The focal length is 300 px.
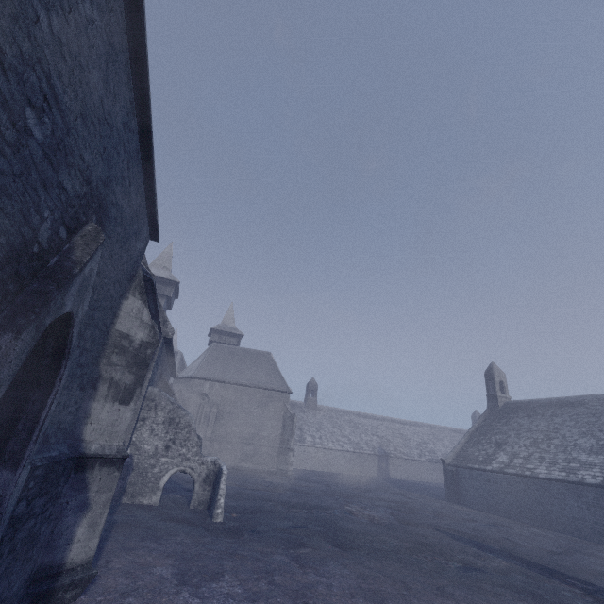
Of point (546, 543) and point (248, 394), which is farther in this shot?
point (248, 394)

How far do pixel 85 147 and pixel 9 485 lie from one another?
4113 mm

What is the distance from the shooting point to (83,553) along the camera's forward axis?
5.74 m

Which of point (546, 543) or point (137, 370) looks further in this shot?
point (546, 543)

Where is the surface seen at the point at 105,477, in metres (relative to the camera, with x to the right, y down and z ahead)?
(-4.04, 3.59, 6.20)

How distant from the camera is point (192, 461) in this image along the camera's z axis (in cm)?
1351

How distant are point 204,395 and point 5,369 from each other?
29.4 metres

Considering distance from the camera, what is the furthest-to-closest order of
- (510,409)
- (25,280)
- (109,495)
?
(510,409), (109,495), (25,280)

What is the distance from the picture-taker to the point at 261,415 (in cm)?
2994

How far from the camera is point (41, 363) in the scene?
403cm

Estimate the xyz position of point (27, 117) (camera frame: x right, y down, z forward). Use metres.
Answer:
(-2.35, -1.58, 2.59)

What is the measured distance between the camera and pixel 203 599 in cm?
602

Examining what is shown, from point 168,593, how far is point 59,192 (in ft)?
25.0

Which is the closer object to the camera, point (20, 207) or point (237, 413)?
point (20, 207)

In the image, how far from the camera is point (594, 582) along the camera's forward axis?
32.8 feet

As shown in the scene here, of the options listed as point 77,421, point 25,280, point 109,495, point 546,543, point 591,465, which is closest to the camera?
point 25,280

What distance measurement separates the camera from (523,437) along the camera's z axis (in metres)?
24.2

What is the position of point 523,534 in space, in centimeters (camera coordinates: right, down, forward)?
(1189, 1249, 1622)

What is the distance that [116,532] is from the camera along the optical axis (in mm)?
8984

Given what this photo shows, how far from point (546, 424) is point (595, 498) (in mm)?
7244

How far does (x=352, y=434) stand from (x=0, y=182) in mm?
49418

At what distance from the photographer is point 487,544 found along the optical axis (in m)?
13.3

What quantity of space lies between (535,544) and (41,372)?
2085 centimetres
